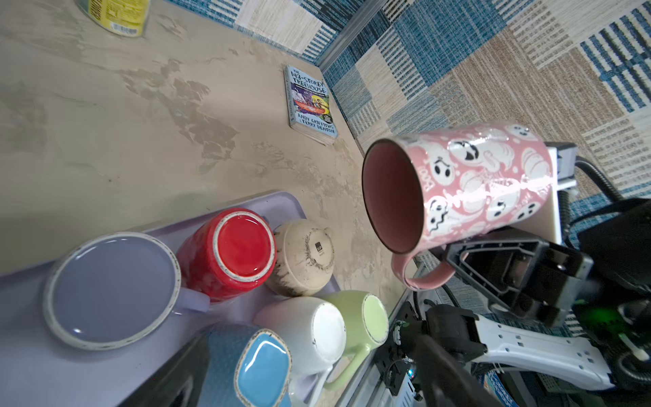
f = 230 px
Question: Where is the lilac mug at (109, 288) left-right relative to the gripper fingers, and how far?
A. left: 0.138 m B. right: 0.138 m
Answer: A

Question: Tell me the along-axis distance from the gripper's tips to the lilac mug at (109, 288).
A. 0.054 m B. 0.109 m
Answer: A

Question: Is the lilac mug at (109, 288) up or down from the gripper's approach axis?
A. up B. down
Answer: B

